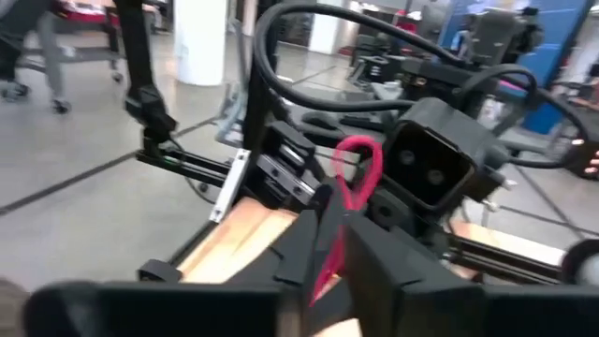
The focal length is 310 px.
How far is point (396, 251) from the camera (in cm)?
7.3
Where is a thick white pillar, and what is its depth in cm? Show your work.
Position in the image: (200, 15)
Edges: (175, 43), (225, 43)
Size in pixels = 225 - 175 = 50 px
Real size ≈ 60.3 cm
Depth = focal length * real size / size in pixels = 310 * 60.3 / 50 = 373.9 cm
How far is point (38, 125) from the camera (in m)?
2.462
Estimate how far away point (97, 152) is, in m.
2.284
